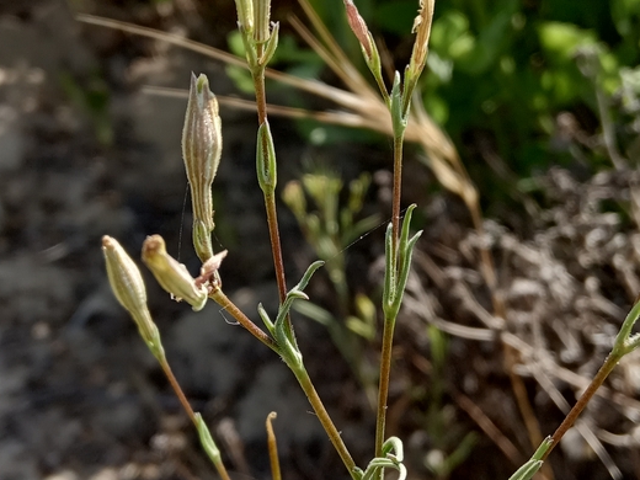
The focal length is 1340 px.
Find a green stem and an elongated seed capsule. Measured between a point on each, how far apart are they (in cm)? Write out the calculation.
Green stem: pixel (389, 318), depth ≈ 16.1 cm
Elongated seed capsule: pixel (202, 159), depth ≈ 15.5 cm
Gap across the image ≈ 2.9 cm
Depth gap = 16.1 - 15.5 = 0.6 cm
Straight-line distance = √(gap across the image² + depth gap²) = √(2.9² + 0.6²) = 3.0 cm
